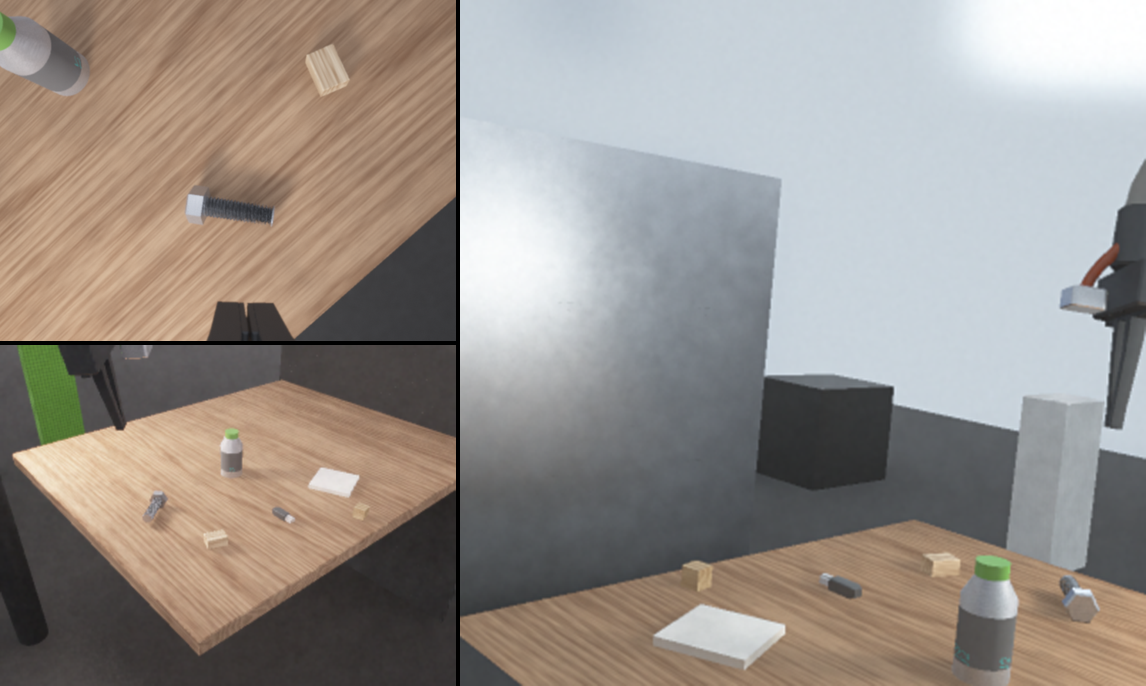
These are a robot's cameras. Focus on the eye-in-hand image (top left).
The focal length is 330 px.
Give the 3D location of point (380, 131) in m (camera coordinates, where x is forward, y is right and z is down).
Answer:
(0.306, 0.142, -0.036)

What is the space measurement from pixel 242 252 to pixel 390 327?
731 mm

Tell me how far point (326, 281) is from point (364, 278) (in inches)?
25.17

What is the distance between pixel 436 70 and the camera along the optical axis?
30.2cm

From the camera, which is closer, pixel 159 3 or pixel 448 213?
pixel 159 3

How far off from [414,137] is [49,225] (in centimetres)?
37.3

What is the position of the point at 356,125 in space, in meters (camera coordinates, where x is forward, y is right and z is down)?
(0.309, 0.121, -0.043)

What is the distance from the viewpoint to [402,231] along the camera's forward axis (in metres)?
0.296

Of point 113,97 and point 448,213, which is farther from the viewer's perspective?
point 448,213

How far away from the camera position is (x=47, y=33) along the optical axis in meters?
0.296

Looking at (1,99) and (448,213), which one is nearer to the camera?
(1,99)

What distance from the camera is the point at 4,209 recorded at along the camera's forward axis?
36.0 cm

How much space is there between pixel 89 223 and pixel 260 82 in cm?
22.7

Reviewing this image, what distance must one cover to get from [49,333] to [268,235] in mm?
248

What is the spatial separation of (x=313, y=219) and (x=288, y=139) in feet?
0.258

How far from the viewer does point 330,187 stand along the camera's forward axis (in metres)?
0.309

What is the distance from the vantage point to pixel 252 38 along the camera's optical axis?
332 millimetres

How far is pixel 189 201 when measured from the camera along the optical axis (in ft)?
0.973

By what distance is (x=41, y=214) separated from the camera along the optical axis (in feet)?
1.158

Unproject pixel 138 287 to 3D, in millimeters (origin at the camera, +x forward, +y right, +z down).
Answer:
(330, -89, 117)

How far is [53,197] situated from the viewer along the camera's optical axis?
1.156ft
